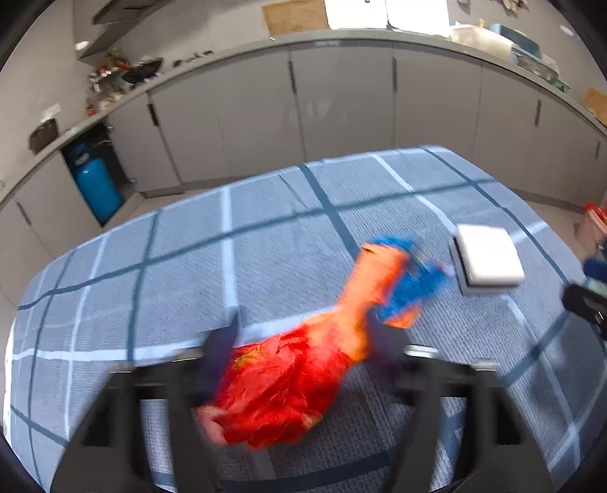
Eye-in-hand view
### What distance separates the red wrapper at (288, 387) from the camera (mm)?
89 millimetres

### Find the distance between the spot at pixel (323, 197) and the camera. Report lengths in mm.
244 millimetres

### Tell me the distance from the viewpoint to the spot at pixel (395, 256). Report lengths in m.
0.137 metres

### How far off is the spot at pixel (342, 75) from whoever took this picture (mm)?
761 millimetres

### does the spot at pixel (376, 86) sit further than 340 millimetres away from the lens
yes

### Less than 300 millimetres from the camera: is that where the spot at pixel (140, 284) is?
yes

